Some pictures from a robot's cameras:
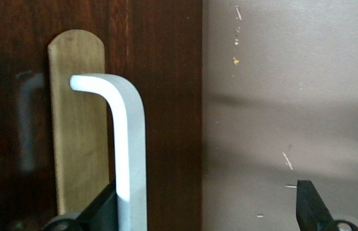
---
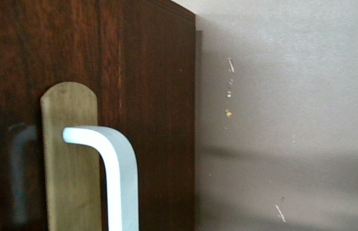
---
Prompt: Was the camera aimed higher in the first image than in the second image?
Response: No

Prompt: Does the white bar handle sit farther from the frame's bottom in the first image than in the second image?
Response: Yes

